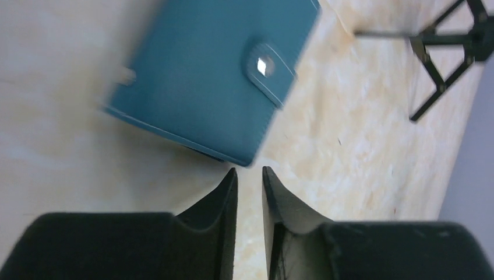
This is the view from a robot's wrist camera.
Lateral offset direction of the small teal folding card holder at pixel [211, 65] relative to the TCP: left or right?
left

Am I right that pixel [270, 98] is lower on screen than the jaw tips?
no

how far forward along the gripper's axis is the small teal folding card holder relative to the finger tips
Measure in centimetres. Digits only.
1.3

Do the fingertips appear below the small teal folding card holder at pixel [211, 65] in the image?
yes

